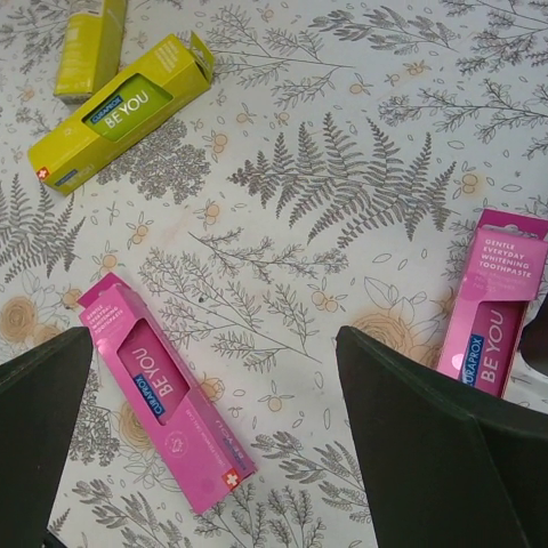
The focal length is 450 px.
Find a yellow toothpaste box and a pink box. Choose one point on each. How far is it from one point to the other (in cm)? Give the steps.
Yellow toothpaste box: at (174, 73), depth ≈ 34.8 cm
Pink box: at (207, 461), depth ≈ 27.1 cm
Gap in the image plane ≈ 27.2 cm
Depth gap = 34.8 - 27.1 = 7.7 cm
Straight-line distance = √(gap in the image plane² + depth gap²) = √(27.2² + 7.7²) = 28.3 cm
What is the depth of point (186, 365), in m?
0.323
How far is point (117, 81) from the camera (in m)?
0.360
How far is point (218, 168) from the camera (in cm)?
35.2
